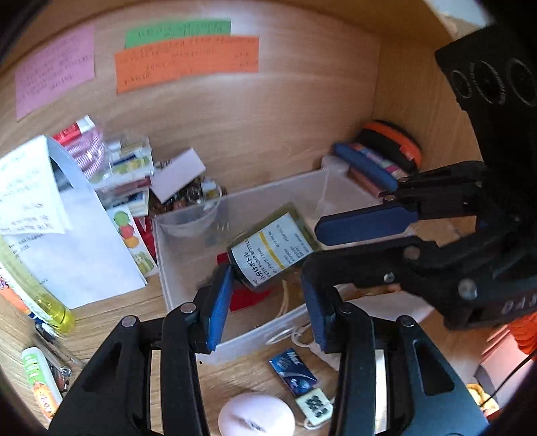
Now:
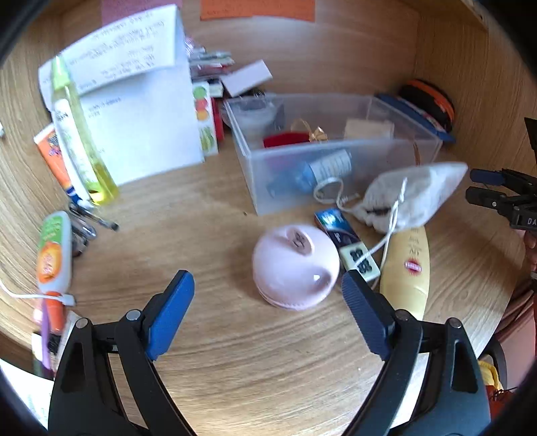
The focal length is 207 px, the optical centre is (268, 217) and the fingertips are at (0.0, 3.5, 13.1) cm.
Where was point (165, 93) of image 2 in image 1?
[84, 228]
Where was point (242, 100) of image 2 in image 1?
[172, 214]
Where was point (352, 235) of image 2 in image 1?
[309, 377]
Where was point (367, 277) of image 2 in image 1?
[322, 419]
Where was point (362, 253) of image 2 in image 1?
[319, 400]
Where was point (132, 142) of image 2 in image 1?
[70, 274]
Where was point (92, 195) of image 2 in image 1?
[51, 326]
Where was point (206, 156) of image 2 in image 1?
[148, 277]
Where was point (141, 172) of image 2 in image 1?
[89, 298]
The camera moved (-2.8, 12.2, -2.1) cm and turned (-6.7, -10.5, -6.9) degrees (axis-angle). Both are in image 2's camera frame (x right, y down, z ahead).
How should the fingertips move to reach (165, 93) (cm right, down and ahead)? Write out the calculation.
Match in image 1: (84, 228)
Lens distortion: too large to triangulate
Depth ≈ 19.2 cm
Right of the camera ≈ -12.4 cm
Down from the camera ≈ -14.9 cm
From the fingertips = (right, down, depth) - fingertips = (-12.4, -14.9, 19.2) - (0.0, 3.5, 13.1) = (-12.4, -18.4, 6.1) cm
Between the fingers? no
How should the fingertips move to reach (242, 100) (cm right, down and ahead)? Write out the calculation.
Match in image 1: (172, 214)
Lens distortion: too large to triangulate
Depth ≈ 25.2 cm
Right of the camera ≈ -3.7 cm
Down from the camera ≈ -16.3 cm
From the fingertips = (right, down, depth) - fingertips = (-3.7, -16.3, 25.2) - (0.0, 3.5, 13.1) = (-3.7, -19.8, 12.1) cm
Between the fingers? no
